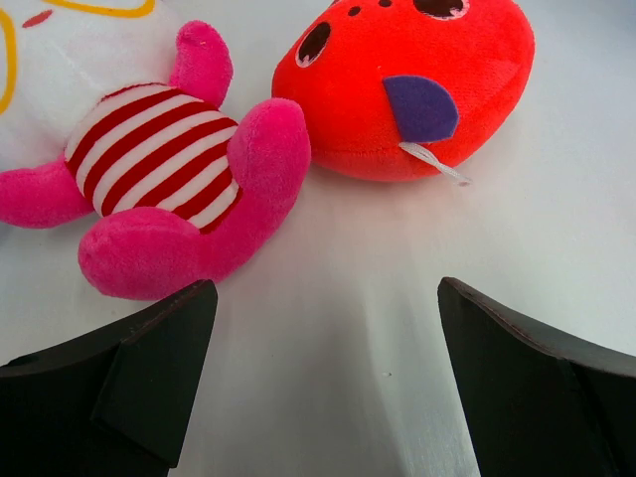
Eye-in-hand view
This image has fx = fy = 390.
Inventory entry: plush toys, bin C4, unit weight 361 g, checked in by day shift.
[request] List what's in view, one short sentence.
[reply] A pink plush doll with a striped body, a red plush toy with a purple patch, and two black gripper fingers over a white surface.
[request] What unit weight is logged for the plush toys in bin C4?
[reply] 361 g
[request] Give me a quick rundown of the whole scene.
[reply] Two plush toys lie next to each other on a plain white surface, a pink-limbed one with a red and white striped body and a red one with black eyes. Both are partly cut off by the top of the frame. The black gripper fingers come in from the bottom corners, with nothing between them.
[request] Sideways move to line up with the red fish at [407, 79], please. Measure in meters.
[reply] Right by 0.033 m.
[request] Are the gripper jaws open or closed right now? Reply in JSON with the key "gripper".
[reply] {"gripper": "open"}
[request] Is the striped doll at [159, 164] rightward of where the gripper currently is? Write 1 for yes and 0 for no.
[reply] 0
